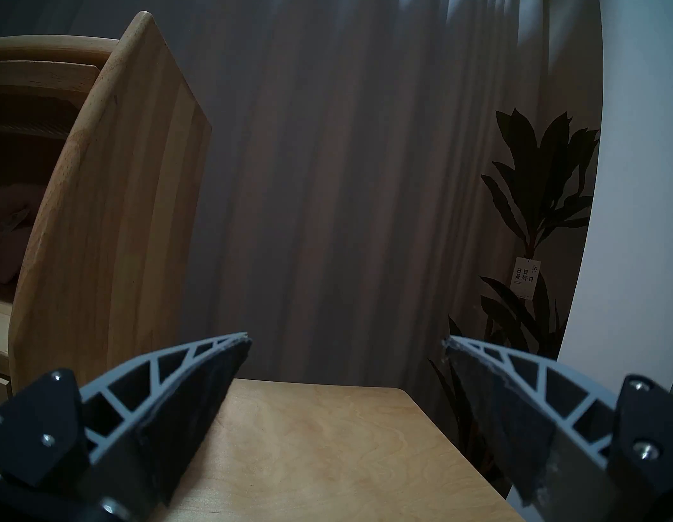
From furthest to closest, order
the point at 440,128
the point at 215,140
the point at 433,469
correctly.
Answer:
the point at 440,128
the point at 215,140
the point at 433,469

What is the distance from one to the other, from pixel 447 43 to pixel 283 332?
1371mm

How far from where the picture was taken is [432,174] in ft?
3.979

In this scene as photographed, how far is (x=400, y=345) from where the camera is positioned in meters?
1.258

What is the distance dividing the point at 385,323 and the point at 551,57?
166.3 centimetres

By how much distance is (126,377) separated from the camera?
7.0cm

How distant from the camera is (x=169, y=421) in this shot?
6.8cm

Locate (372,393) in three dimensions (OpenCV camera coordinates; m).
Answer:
(0.067, 0.249, 0.575)

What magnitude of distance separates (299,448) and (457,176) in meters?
1.187

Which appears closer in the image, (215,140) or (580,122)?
(215,140)

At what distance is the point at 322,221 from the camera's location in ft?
3.691

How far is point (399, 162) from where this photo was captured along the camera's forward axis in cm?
116.8

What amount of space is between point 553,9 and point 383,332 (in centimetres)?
200.4

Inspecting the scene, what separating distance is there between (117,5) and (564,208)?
180.5 cm

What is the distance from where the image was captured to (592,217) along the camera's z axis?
0.538m

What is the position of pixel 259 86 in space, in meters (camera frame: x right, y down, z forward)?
(-0.276, -0.613, 1.034)

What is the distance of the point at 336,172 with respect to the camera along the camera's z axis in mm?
1116

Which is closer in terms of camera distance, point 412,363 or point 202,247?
point 202,247

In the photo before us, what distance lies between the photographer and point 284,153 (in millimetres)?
1076

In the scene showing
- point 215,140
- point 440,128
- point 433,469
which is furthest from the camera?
point 440,128

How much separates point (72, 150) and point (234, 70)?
1.060 meters

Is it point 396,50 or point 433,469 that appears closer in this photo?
point 433,469

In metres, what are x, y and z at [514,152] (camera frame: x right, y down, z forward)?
(0.654, -0.400, 1.055)
